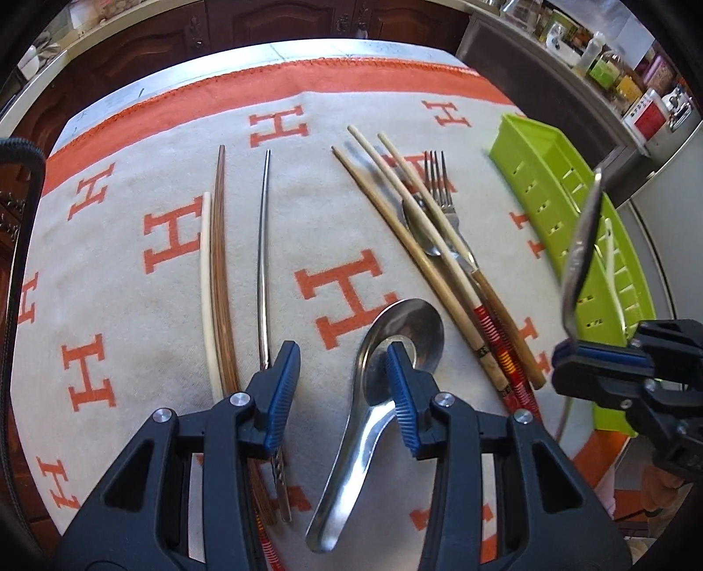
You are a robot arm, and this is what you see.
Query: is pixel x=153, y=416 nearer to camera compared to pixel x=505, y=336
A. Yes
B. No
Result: A
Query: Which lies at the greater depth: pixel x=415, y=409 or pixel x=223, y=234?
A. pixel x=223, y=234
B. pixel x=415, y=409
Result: A
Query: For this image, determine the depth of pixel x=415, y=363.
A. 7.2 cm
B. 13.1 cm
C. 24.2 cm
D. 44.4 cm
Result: B
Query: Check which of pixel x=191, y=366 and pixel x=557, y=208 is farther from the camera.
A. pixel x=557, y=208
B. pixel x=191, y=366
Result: A
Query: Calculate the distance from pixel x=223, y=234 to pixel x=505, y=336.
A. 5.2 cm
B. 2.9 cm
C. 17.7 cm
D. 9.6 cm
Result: C
